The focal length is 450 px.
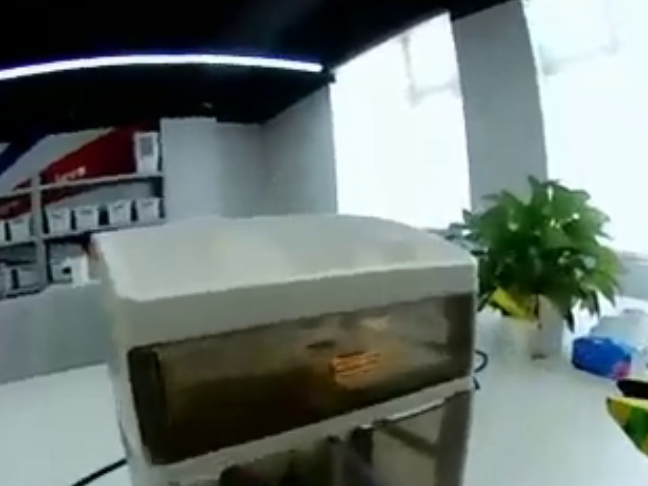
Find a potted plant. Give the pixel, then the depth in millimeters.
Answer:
(541,253), 773 millimeters

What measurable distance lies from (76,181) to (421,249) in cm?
510.7

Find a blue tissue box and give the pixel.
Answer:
(600, 354)

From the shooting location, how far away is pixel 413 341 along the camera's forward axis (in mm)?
261

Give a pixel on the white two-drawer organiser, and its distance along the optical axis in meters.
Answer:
(293, 377), 0.217 meters

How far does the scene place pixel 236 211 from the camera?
17.707ft

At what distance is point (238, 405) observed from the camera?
202 mm

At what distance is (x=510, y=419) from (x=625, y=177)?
2061 mm

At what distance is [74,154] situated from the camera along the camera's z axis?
4548 mm

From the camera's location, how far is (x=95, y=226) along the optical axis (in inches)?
180.46

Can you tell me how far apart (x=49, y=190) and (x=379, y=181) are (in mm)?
3559

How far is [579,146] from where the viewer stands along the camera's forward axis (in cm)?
218.6

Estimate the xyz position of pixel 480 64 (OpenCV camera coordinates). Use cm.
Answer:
(104.9, -124.3, 268.2)

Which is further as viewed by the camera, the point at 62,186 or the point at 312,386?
the point at 62,186

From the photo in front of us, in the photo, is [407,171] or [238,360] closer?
[238,360]

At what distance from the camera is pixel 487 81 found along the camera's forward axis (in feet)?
8.756

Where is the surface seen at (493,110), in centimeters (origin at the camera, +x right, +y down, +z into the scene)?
(109.6, -90.9, 266.5)

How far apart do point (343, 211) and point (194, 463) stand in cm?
416.6

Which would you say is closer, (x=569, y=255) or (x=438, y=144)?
(x=569, y=255)

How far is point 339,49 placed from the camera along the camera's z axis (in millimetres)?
4013
